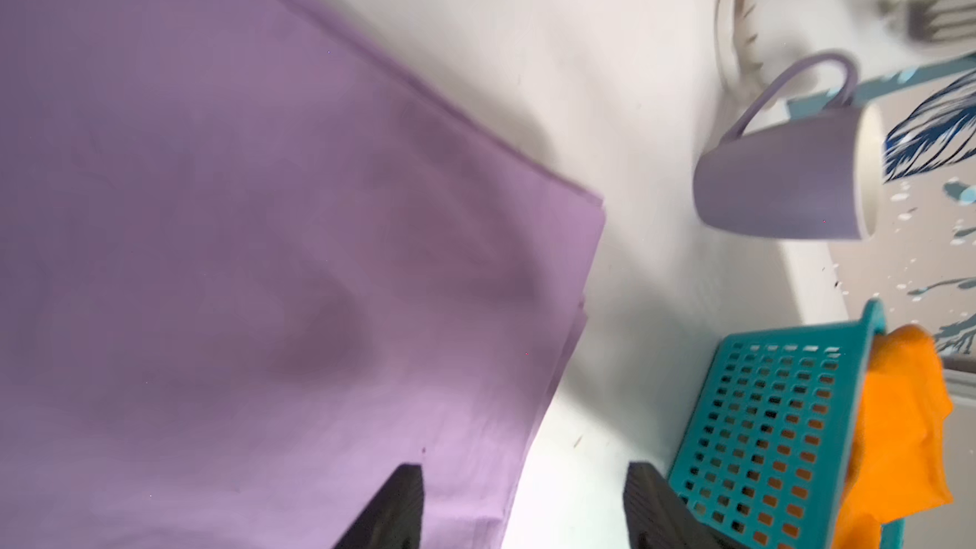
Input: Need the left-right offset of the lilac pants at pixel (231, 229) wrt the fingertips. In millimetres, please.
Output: With respect to the gripper tips, the lateral displacement of the lilac pants at pixel (231, 229) is 93 millimetres to the left.
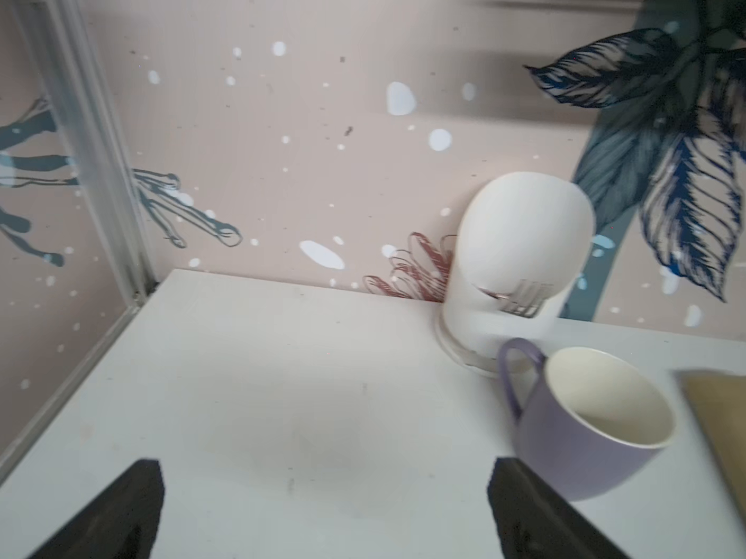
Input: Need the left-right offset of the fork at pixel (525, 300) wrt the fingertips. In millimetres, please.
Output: With respect to the gripper tips, the lateral displacement of the fork at pixel (525, 300) is 156 millimetres to the right.
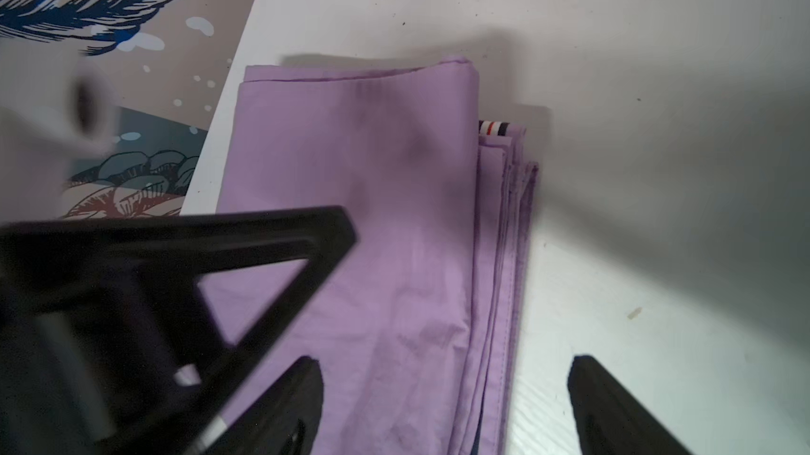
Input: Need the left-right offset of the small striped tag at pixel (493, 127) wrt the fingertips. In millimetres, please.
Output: With respect to the gripper tips, the lateral displacement of the small striped tag at pixel (493, 127) is 29 millimetres to the right.
